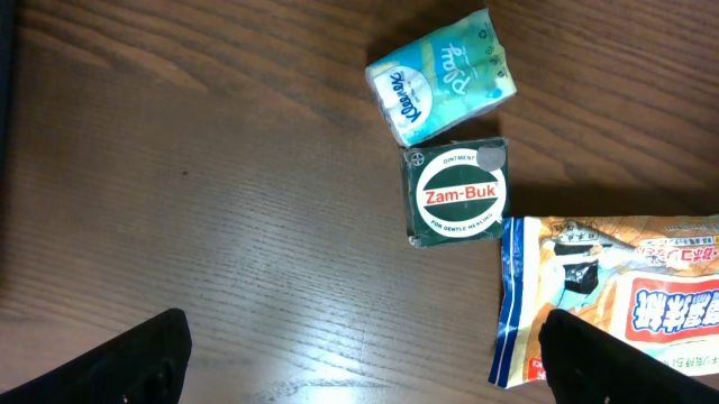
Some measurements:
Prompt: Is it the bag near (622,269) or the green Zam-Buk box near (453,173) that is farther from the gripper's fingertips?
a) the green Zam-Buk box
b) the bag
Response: b

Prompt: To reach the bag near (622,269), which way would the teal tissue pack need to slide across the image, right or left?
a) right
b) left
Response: a

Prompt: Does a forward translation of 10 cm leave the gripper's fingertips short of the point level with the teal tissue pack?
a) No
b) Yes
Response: b

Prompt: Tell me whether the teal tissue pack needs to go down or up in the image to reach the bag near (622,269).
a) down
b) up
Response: a

